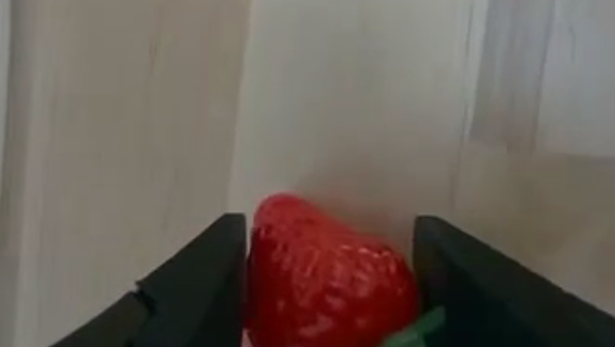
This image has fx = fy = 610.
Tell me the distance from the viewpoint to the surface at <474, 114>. It's about 11.4 cm away.
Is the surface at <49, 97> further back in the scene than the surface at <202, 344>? Yes
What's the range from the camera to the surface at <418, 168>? It's about 11.6 cm away.
